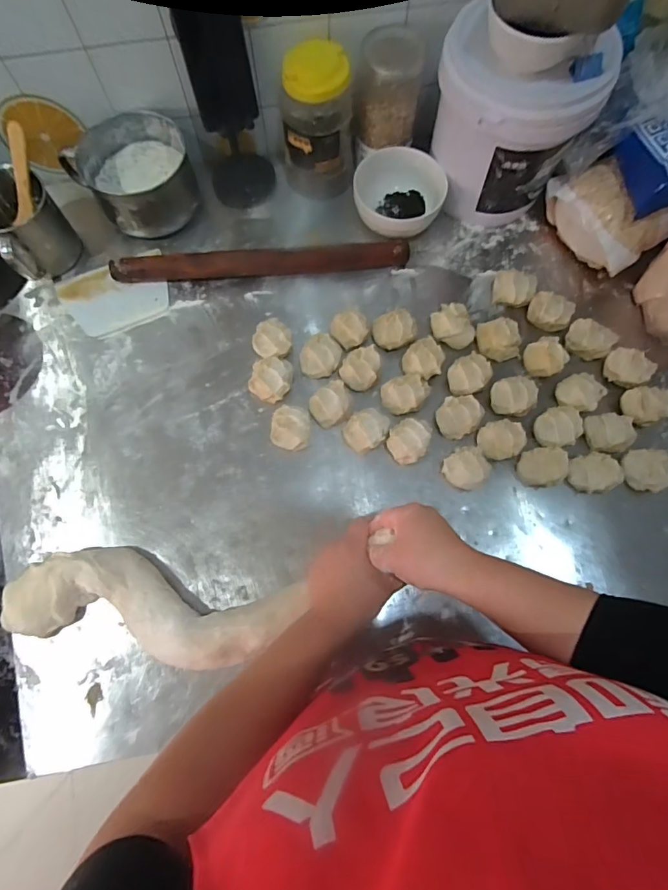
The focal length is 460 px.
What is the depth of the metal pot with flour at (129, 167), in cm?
68.3
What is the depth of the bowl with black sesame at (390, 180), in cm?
68.5
